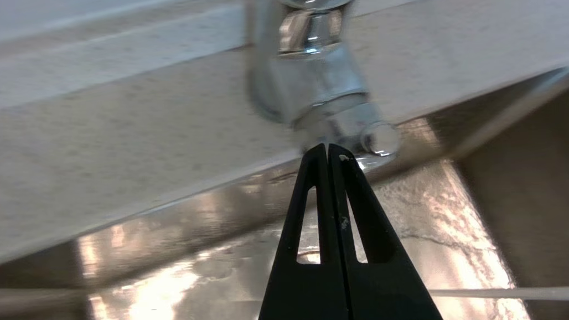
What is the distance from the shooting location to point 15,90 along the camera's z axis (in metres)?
0.223

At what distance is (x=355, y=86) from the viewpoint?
17.4 centimetres

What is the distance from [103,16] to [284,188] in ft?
0.595

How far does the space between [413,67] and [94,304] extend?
402 mm

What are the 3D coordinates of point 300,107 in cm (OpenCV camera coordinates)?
(0.8, -2.5, 17.6)

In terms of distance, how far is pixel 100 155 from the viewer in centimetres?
23.2

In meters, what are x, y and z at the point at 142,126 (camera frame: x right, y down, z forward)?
(-0.093, -0.022, 0.240)

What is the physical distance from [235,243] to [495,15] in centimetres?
35.3

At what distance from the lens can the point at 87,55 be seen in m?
0.221

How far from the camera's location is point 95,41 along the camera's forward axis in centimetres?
21.4

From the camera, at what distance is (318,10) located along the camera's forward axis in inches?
6.03

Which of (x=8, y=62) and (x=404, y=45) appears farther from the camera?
(x=404, y=45)

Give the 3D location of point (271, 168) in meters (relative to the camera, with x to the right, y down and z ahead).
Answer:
(-0.009, 0.006, 0.248)

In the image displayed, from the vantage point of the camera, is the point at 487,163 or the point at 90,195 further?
the point at 487,163

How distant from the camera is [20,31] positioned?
0.191 meters

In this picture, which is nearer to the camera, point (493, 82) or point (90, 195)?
point (90, 195)

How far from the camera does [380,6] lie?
0.925 ft

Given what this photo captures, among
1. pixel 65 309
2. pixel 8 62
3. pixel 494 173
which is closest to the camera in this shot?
pixel 8 62

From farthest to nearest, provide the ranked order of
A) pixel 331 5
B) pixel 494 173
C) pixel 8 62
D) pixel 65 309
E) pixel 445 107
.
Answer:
1. pixel 494 173
2. pixel 65 309
3. pixel 445 107
4. pixel 8 62
5. pixel 331 5

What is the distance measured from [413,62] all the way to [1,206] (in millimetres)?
293

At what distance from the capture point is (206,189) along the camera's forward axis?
0.235 metres

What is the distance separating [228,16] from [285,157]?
3.90 inches

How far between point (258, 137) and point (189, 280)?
249 millimetres
